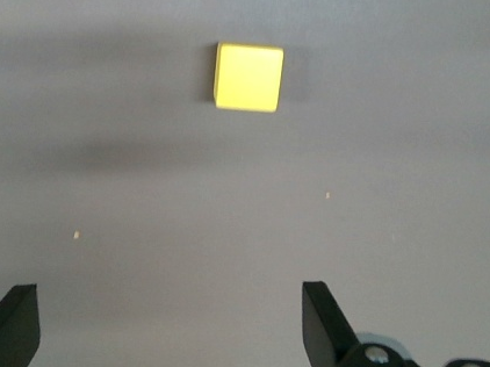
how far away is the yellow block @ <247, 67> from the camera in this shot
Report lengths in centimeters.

about 35.5 cm

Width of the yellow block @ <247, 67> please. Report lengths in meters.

about 0.052 m

